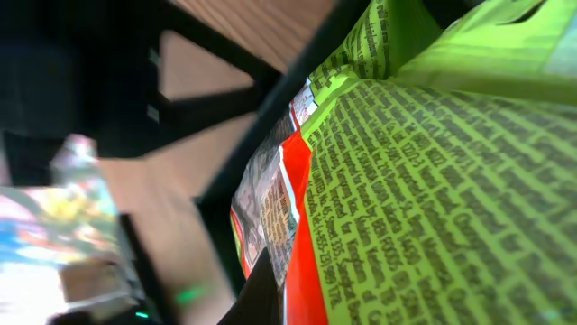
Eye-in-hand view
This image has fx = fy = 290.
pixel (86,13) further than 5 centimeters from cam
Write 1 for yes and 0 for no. 1
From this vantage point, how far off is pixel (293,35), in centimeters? roughly 22.7 centimeters
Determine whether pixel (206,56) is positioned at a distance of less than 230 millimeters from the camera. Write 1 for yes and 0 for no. 0
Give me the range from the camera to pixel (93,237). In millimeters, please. roughly 1415 millimeters
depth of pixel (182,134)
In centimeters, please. roughly 12.8 centimeters
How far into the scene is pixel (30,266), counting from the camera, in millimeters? roughly 1316 millimeters
